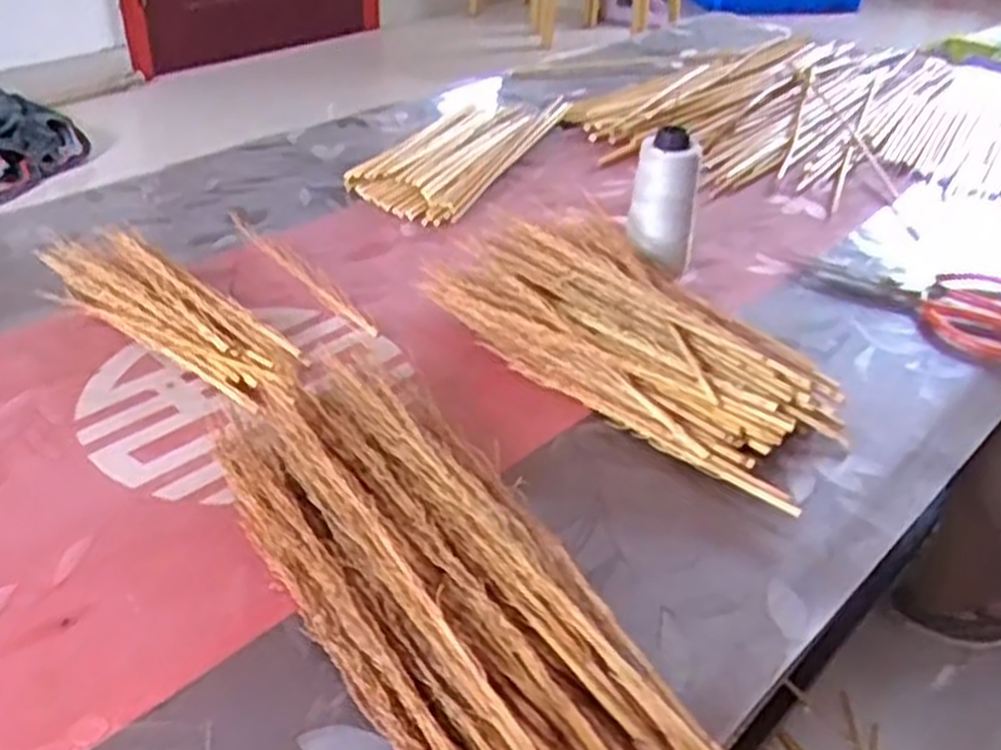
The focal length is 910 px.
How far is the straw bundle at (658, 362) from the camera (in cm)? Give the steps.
Opposite edges: (428, 265), (800, 515)
Actual size ≈ 28.8 cm
Apparent size = sqrt((800 - 428)^2 + (515 - 265)^2) = 448 px
Depth = focal length * actual size / apparent size = 910 * 28.8 / 448 = 58.5 cm
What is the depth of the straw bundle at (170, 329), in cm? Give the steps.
Opposite edges: (56, 241), (294, 383)
Actual size ≈ 18.5 cm
Apparent size = sqrt((294 - 56)^2 + (383 - 241)^2) = 277 px
Depth = focal length * actual size / apparent size = 910 * 18.5 / 277 = 60.8 cm
